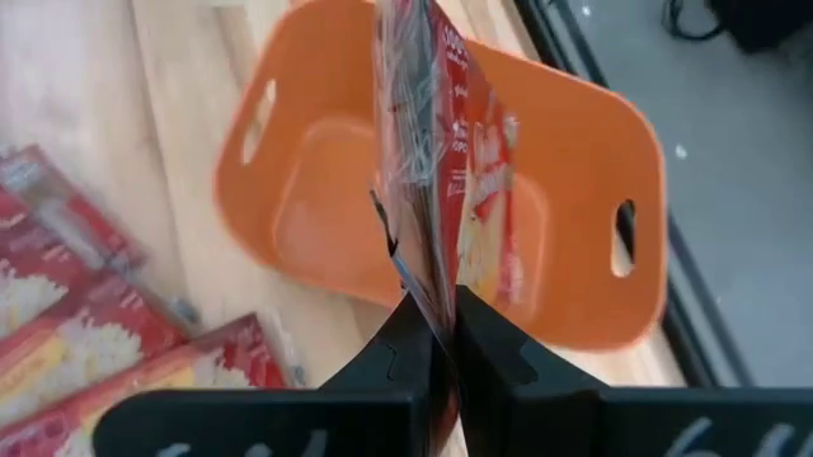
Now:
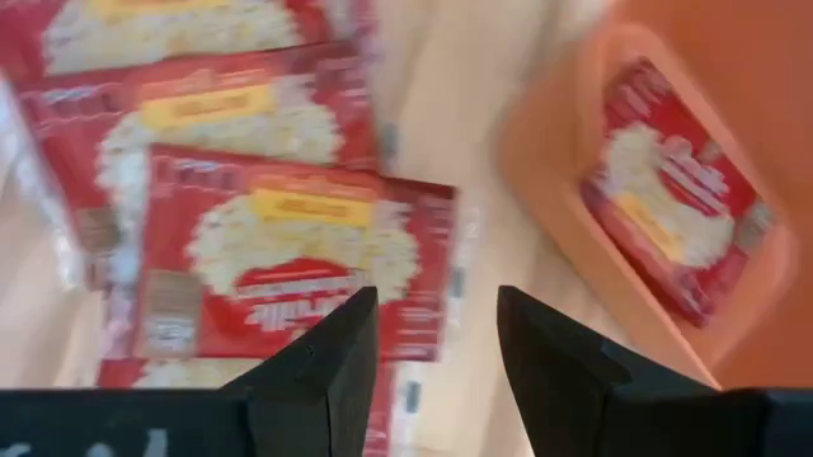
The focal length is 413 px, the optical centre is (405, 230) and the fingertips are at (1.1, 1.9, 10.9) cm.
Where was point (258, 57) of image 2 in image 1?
[35, 325]
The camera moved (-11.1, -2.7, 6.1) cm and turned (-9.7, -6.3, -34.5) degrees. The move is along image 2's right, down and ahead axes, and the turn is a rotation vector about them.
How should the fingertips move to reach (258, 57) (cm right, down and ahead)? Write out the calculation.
Match in image 1: (35, 325)
Lens distortion: small
Without the rotation = (35, 325) rotated by (9.7, 6.3, 34.5) degrees = (132, 56)
Disparity in x = 132 - 258 = -126 px
Pixels from centre = 132 - 405 = -273 px
Depth = (focal length × move right - pixels from centre × move ahead) / disparity = (413 × (-11.1) - (-273) × 6.1) / (-126) = (-4584.3 - (-1665.3)) / (-126) = -2919 / (-126) = 23.2 cm
Right of the camera = (x - centre x) × depth / focal length = (258 - 405) × 23.2 / 413 = -8.3 cm
Down from the camera = (y - centre y) × depth / focal length = (57 - 230) × 23.2 / 413 = -9.7 cm
Offset = (right, down, depth) - fingertips = (-8.3, -9.7, 23.2) - (1.1, 1.9, 10.9) = (-9.4, -11.6, 12.3) cm
If I closed now, would that point be between the fingertips? no
